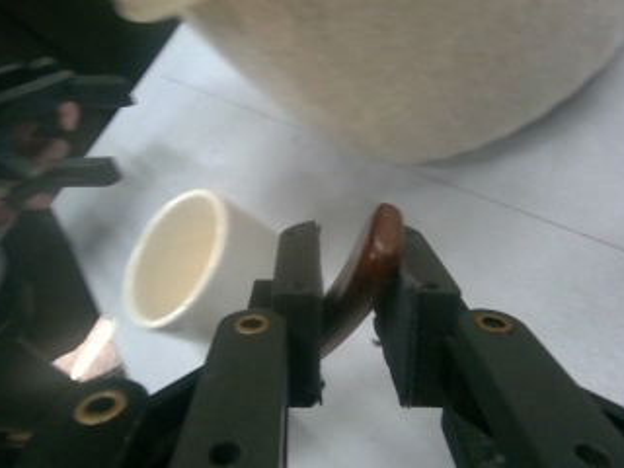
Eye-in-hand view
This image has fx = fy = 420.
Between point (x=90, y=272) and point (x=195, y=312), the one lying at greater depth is point (x=90, y=272).
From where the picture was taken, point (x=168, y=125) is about 15.9 inches away.
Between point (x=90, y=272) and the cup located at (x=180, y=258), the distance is 8.7 inches.
